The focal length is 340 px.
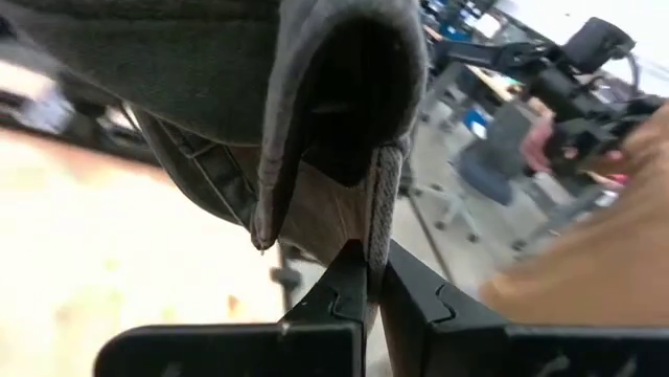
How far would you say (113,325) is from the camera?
0.42 meters

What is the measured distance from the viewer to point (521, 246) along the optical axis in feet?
11.46

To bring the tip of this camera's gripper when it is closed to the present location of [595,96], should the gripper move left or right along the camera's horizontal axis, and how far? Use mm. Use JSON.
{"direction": "right", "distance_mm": 285}

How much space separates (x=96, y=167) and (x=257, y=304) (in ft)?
1.21

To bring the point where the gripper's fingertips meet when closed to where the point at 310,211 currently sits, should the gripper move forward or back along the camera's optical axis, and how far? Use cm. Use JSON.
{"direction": "forward", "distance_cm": 2.3}

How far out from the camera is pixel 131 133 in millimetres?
658

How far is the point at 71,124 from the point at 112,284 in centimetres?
32.0

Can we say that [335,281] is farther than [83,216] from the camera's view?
No

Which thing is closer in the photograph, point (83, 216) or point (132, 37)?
point (132, 37)

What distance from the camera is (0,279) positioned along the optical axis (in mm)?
397

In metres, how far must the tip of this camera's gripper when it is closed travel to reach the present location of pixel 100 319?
0.46

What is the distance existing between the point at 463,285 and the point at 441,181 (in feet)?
4.66

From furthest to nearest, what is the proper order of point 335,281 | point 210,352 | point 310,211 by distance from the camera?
point 310,211 → point 335,281 → point 210,352

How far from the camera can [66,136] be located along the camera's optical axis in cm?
58.1

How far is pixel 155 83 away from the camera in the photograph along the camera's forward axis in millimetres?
102

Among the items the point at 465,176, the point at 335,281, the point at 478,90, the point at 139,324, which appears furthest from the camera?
the point at 478,90

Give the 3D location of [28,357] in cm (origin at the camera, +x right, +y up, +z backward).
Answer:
(-33.0, -17.7, -35.9)

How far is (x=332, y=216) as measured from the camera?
124 mm

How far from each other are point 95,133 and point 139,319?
0.36 meters

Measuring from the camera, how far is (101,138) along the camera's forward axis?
0.61 meters

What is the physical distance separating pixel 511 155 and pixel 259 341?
10.868 ft

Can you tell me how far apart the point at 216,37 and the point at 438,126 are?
5.00m

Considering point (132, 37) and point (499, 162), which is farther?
point (499, 162)

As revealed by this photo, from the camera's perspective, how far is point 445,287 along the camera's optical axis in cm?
7.2

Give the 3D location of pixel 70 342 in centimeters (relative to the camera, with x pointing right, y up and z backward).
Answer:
(-30.8, -17.4, -38.6)

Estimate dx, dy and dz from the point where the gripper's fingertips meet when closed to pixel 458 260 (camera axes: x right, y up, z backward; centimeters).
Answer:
(97.3, -53.5, -263.4)

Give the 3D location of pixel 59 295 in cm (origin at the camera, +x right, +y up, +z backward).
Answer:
(-34.4, -12.8, -41.4)
